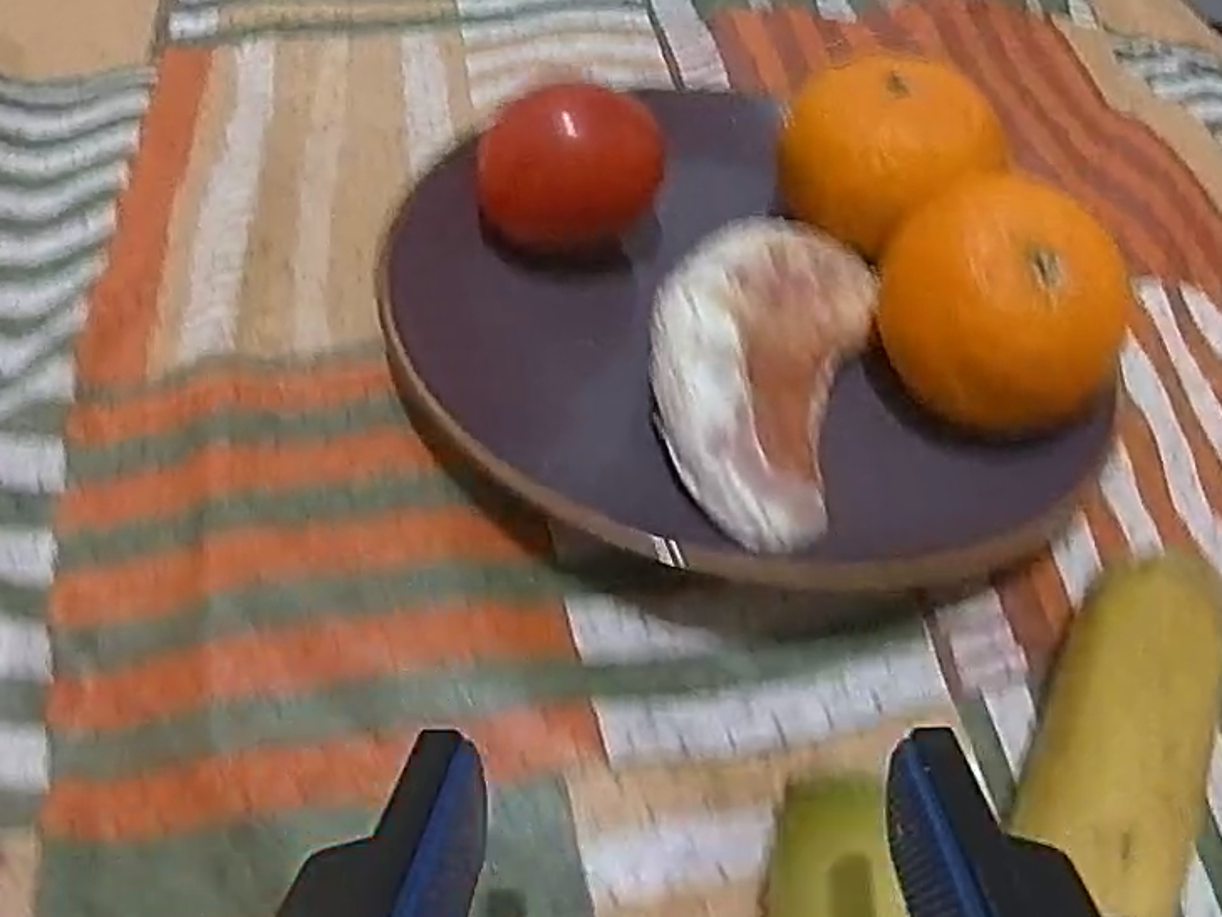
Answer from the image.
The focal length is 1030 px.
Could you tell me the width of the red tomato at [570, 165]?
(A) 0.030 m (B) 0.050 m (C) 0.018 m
(B)

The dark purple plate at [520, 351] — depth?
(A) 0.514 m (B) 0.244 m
(B)

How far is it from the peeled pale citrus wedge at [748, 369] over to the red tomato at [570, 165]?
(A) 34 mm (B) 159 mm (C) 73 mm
(C)

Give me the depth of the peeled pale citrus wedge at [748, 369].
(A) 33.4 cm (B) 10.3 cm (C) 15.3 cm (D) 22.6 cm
(D)

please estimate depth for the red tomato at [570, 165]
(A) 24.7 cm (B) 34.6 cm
(A)

